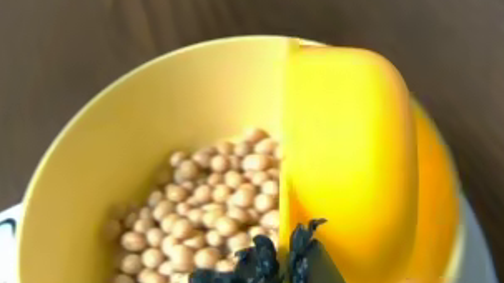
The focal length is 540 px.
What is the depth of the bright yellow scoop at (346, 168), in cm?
11.2
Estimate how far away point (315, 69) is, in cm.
12.0
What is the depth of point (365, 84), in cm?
11.7
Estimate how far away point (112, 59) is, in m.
0.305
